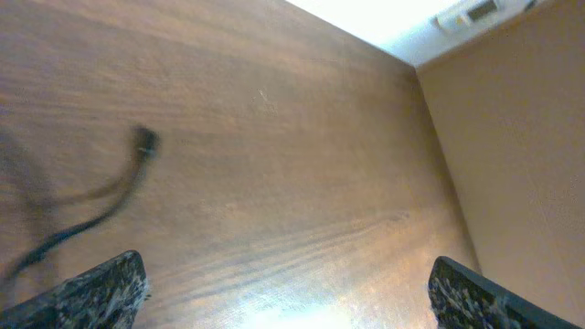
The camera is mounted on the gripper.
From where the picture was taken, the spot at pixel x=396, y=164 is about 63.3 cm away.
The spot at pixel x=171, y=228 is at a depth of 26.4 cm.
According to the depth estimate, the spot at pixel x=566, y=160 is 71.0 cm from the camera.
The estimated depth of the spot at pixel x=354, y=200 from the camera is 48.1 cm.
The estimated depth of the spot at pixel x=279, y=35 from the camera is 46.7 cm.
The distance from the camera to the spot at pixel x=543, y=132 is 73.7 cm.
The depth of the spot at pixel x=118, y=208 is 23.9 cm.
